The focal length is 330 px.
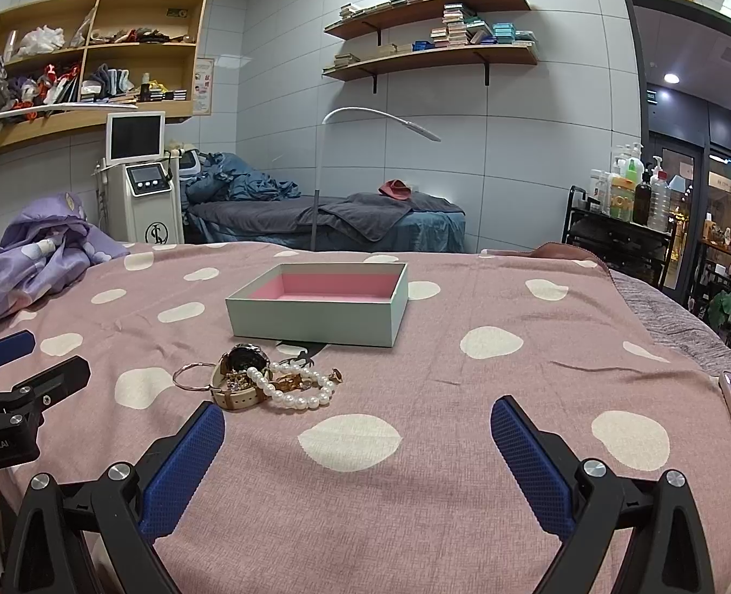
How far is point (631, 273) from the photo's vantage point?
2.389ft

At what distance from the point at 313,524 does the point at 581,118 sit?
158.7 centimetres

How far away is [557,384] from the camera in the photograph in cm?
24.2

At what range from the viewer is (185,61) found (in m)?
1.456

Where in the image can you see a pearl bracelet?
[295,391]

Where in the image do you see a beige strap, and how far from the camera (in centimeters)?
(239, 399), 24.8 centimeters

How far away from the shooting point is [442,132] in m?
1.513

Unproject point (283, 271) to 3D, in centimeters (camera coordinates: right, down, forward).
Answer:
(-12.8, -4.0, 50.8)

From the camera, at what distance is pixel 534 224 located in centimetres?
134.8

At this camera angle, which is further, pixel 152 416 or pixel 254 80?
pixel 254 80

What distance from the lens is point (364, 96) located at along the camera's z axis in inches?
68.66

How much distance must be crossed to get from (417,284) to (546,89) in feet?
4.273

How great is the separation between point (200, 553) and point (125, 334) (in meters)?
0.334

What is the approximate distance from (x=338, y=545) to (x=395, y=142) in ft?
6.130

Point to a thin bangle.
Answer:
(192, 377)

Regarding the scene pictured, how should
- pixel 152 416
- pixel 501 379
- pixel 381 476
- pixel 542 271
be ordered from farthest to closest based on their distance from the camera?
1. pixel 542 271
2. pixel 501 379
3. pixel 152 416
4. pixel 381 476

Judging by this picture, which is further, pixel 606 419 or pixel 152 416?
pixel 152 416

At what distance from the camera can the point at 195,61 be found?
1.428 meters

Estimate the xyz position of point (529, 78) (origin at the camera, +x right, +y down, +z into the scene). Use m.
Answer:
(0.747, -0.998, 1.132)

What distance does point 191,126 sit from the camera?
239.1cm
